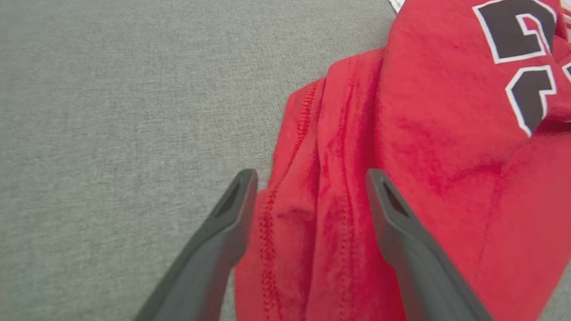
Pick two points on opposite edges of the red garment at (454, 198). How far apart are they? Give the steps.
Physical span ≈ 16.6 cm
Edge pixels: (302, 89), (561, 274)
Apparent span = √((561 - 302)² + (274 - 89)²) = 318 px
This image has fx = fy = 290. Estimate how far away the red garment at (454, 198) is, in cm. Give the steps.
Distance from the camera = focal length · physical span / apparent span = 290 · 16.6 / 318 = 15.1 cm
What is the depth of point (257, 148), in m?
0.15
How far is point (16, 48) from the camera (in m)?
0.16
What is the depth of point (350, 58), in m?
0.18
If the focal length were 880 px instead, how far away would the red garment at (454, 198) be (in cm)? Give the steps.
Distance from the camera = focal length · physical span / apparent span = 880 · 16.6 / 318 = 45.9 cm
